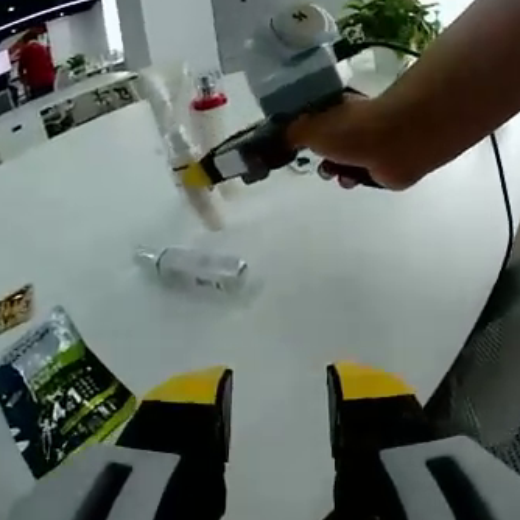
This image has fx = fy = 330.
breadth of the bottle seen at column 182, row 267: 35mm
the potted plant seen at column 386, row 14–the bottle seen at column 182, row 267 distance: 1084mm
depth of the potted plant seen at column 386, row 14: 926mm
